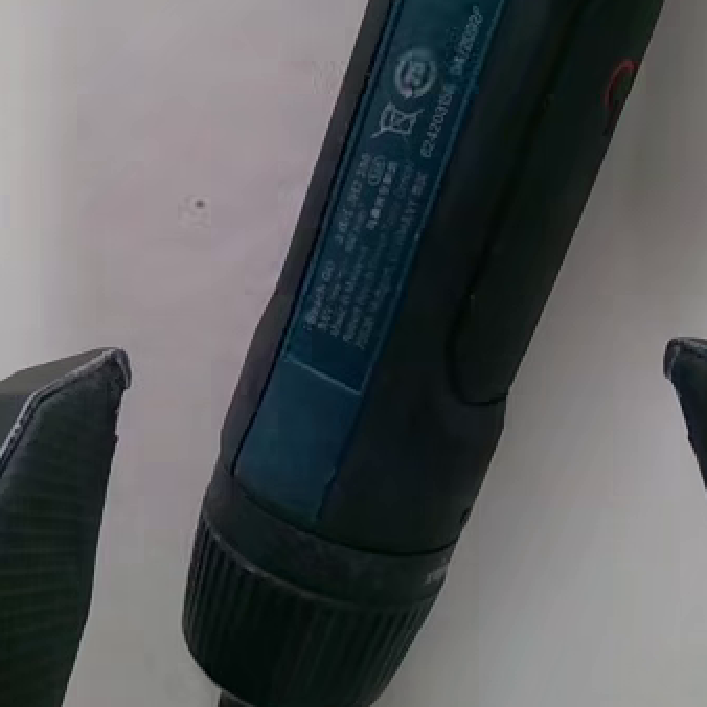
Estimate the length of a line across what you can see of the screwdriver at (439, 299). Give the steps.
Real span ≈ 3.6 cm
Edges: (293, 239), (530, 336)
Span in the image = √((530 - 293)² + (336 - 239)²) = 256 px
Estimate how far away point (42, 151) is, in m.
0.153
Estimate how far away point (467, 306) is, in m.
0.109
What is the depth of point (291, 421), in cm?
11.2
